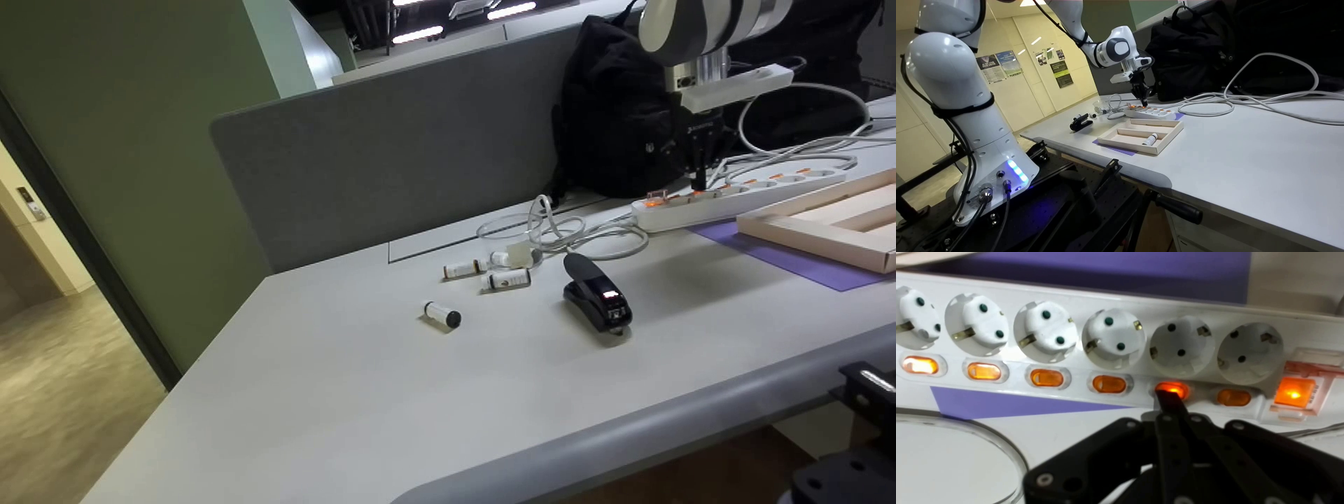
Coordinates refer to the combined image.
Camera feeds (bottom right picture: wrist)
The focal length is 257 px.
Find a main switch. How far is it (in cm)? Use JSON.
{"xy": [1295, 392], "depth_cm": 16.9}
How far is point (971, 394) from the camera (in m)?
0.219
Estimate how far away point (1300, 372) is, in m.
0.162
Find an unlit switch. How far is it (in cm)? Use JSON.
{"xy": [1234, 397], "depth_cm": 17.2}
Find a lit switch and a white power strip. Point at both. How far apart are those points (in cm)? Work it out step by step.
Lit switch: at (1180, 389), depth ~ 17.2 cm
White power strip: at (1078, 366), depth ~ 16.7 cm
Difference in the image plane ~ 6.9 cm
Depth difference = 17.2 - 16.7 = 0.5 cm
Distance = sqrt(difference in the image plane**2 + depth difference**2) = sqrt(6.9**2 + 0.5**2) = 6.9 cm
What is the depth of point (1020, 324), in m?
0.164
